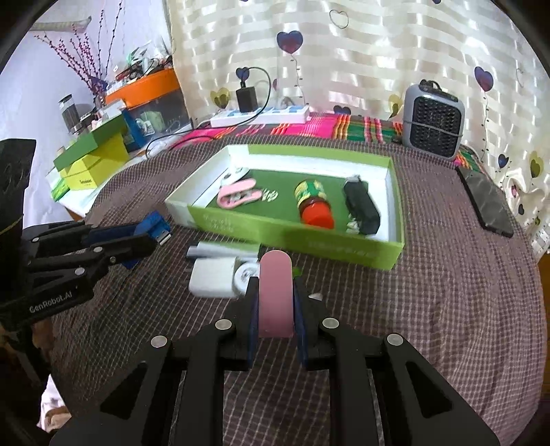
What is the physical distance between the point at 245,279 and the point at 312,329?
0.303 feet

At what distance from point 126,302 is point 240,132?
1.350 ft

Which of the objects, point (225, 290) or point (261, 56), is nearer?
point (225, 290)

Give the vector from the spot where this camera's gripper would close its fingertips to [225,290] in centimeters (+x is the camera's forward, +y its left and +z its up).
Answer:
(2.7, 3.8, -1.0)

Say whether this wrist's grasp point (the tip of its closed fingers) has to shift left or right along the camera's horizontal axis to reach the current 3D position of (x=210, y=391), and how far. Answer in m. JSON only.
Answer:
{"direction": "left", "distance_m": 0.019}

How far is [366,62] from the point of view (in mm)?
334

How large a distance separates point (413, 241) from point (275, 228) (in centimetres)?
14.0

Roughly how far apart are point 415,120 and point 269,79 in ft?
1.27

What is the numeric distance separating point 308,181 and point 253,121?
342mm

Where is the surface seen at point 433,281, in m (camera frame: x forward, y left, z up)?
(0.146, -0.144, -0.046)

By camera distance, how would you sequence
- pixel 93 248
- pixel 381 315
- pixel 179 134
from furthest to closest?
pixel 179 134
pixel 381 315
pixel 93 248

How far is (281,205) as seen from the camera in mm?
236

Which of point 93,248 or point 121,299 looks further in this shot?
point 121,299

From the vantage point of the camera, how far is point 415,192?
23.1cm

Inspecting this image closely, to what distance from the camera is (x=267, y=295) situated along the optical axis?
0.10 meters

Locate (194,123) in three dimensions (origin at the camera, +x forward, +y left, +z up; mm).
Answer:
(546, 240, 321)

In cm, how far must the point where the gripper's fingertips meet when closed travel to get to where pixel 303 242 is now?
5.8

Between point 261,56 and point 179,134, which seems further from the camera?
point 179,134

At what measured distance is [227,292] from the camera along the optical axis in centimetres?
15.7

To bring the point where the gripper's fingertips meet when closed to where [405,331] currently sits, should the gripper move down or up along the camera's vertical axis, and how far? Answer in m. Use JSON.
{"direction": "down", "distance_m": 0.042}

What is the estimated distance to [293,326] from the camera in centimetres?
9.6

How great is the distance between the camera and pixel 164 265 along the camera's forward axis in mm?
199

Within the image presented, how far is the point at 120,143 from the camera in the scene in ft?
1.44

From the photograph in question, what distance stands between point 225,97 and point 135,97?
277mm

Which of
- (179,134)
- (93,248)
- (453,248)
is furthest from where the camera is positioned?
(179,134)

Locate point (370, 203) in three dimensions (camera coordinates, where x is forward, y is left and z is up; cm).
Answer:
(18.4, -9.1, 2.5)

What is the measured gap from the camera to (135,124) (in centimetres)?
49.3
